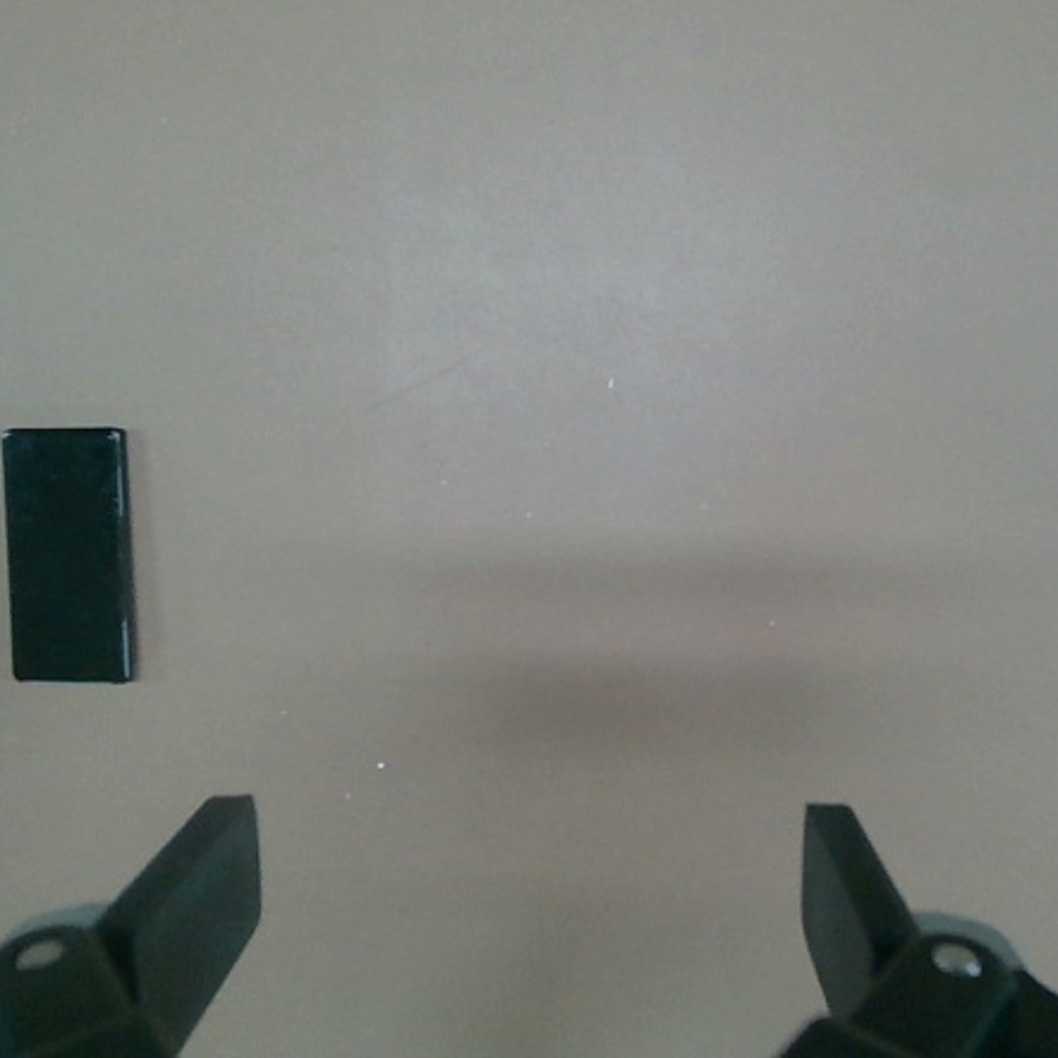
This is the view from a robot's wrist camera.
Question: Compared to 6.1 inches, is the phone near column 65, row 472 wider? Write 1 for yes and 0 for no.
Answer: 0

Question: What is the longest dimension of the phone near column 65, row 472?
Answer: ~6.1 inches

Question: what is distance of the phone near column 65, row 472 to the camera
Answer: ~22.1 inches

